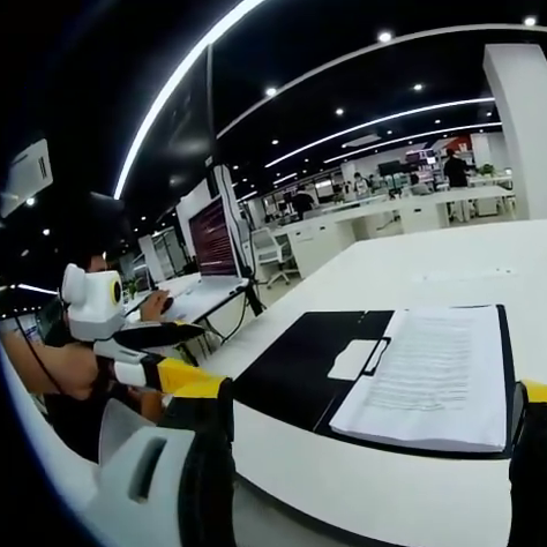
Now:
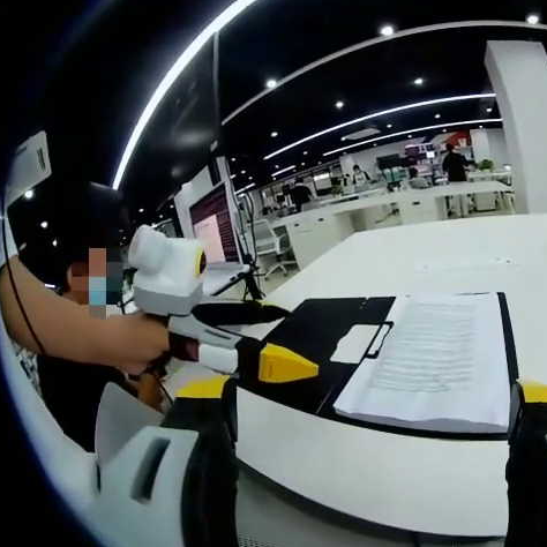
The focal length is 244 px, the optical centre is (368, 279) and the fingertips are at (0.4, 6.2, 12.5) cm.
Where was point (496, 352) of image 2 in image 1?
[493, 369]
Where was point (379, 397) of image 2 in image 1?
[374, 415]
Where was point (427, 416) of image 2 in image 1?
[422, 435]
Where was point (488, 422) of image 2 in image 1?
[483, 443]
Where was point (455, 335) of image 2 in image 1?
[452, 351]
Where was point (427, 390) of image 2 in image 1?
[422, 409]
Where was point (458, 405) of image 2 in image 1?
[453, 425]
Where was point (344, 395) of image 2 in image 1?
[340, 412]
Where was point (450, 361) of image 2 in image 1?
[446, 379]
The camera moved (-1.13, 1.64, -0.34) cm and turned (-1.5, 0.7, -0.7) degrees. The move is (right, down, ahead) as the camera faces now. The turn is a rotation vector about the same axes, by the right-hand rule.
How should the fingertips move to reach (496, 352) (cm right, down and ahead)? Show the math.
Same point in image 1: (493, 369)
Lens distortion: too large to triangulate
Estimated depth ≈ 29.6 cm
Right of the camera ≈ 17.9 cm
Down from the camera ≈ 10.3 cm
From the fingertips = (right, down, depth) - fingertips = (17.9, 10.3, 29.6) - (0.4, 6.2, 12.5) = (17.5, 4.1, 17.1) cm
Would the fingertips close on that exact spot? no
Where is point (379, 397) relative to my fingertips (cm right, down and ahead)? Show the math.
Same point in image 1: (374, 415)
Lens distortion: significant, but it mostly cancels in the depth
Without the rotation = (374, 415) rotated by (1.5, -0.7, 0.7) degrees = (369, 407)
Disparity in x = 369 - 379 = -10 px
Pixels from centre = 369 - 368 = 1 px
Depth = (focal length * move right - pixels from centre * move ahead) / disparity = (244 * (-1.13) - 1 * (-0.34)) / (-10) = (-275.72 - (-0.34)) / (-10) = -275.38 / (-10) = 27.5 cm
Right of the camera ≈ 1.3 cm
Down from the camera ≈ 14.5 cm
From the fingertips = (right, down, depth) - fingertips = (1.3, 14.5, 27.5) - (0.4, 6.2, 12.5) = (0.9, 8.3, 15.0) cm
Would the fingertips close on that exact spot? no
